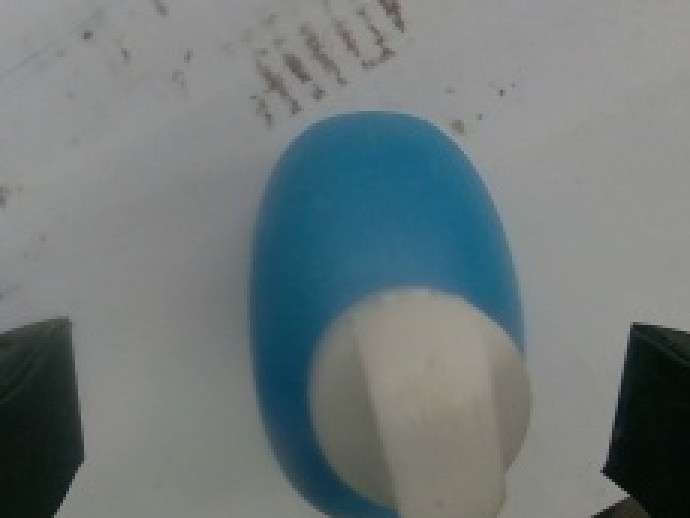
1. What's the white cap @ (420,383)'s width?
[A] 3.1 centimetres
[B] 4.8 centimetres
A
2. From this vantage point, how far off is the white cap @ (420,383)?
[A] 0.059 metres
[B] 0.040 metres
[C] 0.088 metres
C
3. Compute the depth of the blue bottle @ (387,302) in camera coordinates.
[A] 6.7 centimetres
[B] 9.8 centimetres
B
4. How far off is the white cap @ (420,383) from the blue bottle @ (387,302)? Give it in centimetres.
1.6 centimetres
